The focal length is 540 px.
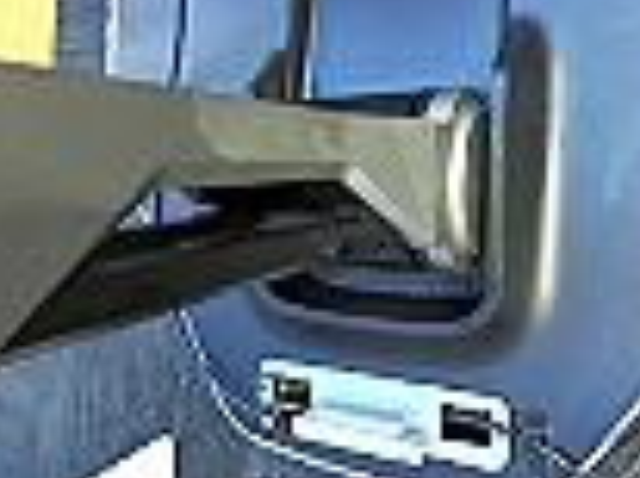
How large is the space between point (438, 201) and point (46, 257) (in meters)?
0.241

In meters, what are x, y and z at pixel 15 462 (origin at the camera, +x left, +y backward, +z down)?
(0.700, -1.304, 0.518)

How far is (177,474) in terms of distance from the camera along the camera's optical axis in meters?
1.020

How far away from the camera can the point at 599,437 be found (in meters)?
0.362

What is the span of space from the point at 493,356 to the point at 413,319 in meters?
0.066

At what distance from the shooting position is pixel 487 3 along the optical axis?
0.421m

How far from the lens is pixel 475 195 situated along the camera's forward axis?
0.350 meters

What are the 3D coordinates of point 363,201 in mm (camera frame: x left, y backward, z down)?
(-25, -304, -21)

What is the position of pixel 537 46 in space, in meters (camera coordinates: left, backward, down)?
(-0.154, -0.373, -0.136)

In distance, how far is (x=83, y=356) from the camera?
114.0 centimetres

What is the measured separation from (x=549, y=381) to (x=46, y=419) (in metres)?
1.168

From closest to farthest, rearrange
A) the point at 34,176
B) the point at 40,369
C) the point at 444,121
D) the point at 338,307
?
the point at 34,176 < the point at 444,121 < the point at 338,307 < the point at 40,369

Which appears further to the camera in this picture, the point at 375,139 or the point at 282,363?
the point at 282,363

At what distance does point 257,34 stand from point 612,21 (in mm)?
295

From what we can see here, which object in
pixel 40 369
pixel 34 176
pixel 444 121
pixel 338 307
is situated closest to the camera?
pixel 34 176

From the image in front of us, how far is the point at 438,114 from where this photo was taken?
1.096ft

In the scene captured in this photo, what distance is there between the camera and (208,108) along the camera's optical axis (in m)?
0.188

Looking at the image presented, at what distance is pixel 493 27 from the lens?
41.8cm

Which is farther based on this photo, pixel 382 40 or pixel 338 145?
pixel 382 40

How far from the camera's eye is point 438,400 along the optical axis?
16.48 inches

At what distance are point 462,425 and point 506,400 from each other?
0.040 meters

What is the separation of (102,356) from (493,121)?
3.188ft

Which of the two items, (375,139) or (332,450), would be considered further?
(332,450)
